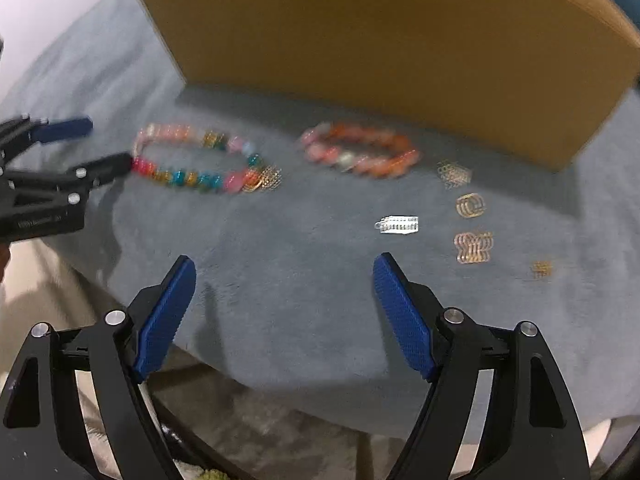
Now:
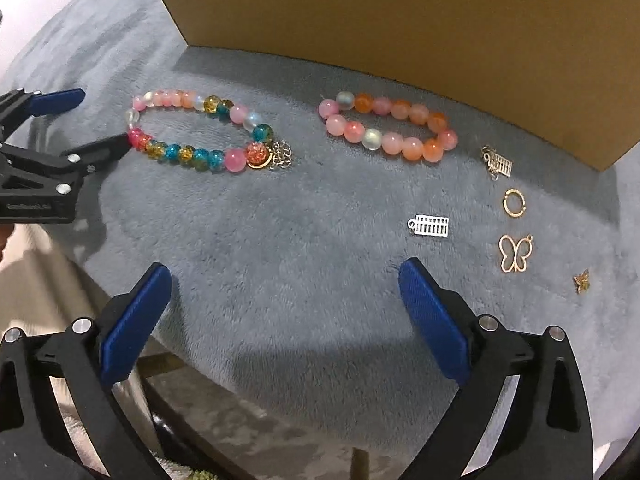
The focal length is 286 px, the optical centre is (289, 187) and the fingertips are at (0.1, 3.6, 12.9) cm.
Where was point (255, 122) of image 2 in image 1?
[249, 152]
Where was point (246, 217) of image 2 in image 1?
[244, 228]
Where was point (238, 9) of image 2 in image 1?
[230, 54]
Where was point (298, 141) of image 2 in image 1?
[285, 166]
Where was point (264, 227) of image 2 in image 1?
[259, 236]
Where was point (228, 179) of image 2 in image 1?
[228, 198]
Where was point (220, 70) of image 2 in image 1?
[216, 106]
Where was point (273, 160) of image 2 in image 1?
[265, 182]
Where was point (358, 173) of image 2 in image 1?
[335, 188]
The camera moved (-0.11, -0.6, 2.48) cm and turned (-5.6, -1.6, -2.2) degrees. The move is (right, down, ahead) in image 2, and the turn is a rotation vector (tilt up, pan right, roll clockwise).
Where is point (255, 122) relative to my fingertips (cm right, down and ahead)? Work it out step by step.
In image 1: (249, 152)
Lens distortion: small
With the camera's turn undone = (249, 152) rotated by (5.6, 1.6, 2.2) degrees = (258, 122)
Parallax in x = 258 − 255 = 3 px, too small to triangulate
Estimated depth ≈ 12.7 cm
Right of the camera = (x − centre x) × depth ÷ focal length = (255 − 289) × 12.7 ÷ 286 = -1.5 cm
Down from the camera = (y − centre y) × depth ÷ focal length = (122 − 187) × 12.7 ÷ 286 = -2.9 cm
Offset = (right, down, depth) − fingertips = (-1.5, -2.9, 12.7) − (0.1, 3.6, 12.9) = (-1.6, -6.5, -0.2) cm
Between the fingers? no
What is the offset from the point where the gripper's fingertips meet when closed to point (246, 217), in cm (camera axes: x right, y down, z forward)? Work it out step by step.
In image 1: (244, 228)
Lens distortion: small
With the camera's turn undone = (244, 228) rotated by (5.6, 1.6, 2.2) degrees = (252, 198)
Parallax in y = 198 − 217 = -19 px
Pixels from centre = 198 − 187 = 11 px
Depth = (focal length × move down − pixels from centre × move ahead) ÷ parallax = (286 × (-0.6) − 11 × 2.48) ÷ (-19) = (-171.6 − 27.28) ÷ (-19) = -198.88 ÷ (-19) = 10.5 cm
Right of the camera = (x − centre x) × depth ÷ focal length = (246 − 289) × 10.5 ÷ 286 = -1.6 cm
Down from the camera = (y − centre y) × depth ÷ focal length = (217 − 187) × 10.5 ÷ 286 = 1.1 cm
Offset = (right, down, depth) − fingertips = (-1.6, 1.1, 10.5) − (0.1, 3.6, 12.9) = (-1.7, -2.5, -2.4) cm
Between the fingers? no
